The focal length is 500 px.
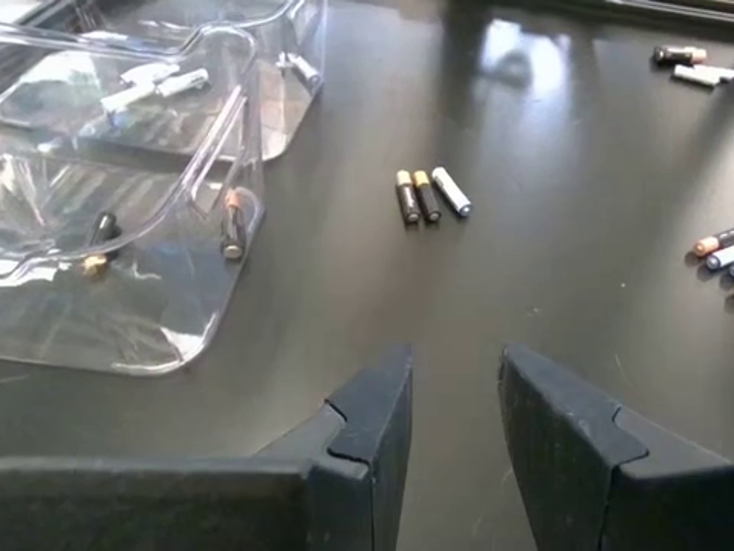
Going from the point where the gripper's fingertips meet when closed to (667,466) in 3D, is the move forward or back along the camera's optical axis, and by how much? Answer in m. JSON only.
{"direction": "back", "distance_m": 0.054}

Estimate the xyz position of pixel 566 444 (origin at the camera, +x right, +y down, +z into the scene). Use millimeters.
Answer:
(27, 23, 65)

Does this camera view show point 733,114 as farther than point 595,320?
Yes

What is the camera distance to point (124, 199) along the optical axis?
0.339 m

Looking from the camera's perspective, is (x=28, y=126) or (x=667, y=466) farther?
(x=28, y=126)

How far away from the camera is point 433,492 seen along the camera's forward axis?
0.226m

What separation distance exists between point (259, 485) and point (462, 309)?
263 millimetres

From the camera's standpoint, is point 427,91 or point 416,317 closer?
point 416,317

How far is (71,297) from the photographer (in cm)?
28.9

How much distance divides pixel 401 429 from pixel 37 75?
0.469 meters

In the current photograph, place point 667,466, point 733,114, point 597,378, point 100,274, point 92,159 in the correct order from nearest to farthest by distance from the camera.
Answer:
point 667,466 < point 597,378 < point 100,274 < point 92,159 < point 733,114

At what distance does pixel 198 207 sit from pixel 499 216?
0.204 m

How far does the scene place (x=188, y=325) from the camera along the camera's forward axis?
0.279 m

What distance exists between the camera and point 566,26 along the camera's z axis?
53.0 centimetres

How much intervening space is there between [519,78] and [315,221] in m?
0.263

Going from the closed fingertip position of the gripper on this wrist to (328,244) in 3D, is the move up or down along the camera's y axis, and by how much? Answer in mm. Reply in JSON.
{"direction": "up", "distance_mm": 40}

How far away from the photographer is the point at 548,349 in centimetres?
27.4

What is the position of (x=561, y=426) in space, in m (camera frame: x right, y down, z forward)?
(0.027, 0.021, 0.066)

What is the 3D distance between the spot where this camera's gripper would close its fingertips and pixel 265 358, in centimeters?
17.7

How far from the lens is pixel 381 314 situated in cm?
28.7

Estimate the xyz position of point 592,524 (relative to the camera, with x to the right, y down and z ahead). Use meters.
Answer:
(0.028, 0.031, 0.058)

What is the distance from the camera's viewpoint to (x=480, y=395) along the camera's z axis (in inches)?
10.08

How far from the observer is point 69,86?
0.416 metres

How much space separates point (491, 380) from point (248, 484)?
0.792ft

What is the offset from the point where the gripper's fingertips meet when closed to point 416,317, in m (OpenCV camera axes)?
(0.010, 0.004, 0.178)

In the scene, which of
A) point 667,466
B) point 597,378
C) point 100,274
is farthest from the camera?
point 100,274

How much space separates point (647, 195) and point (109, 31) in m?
0.498
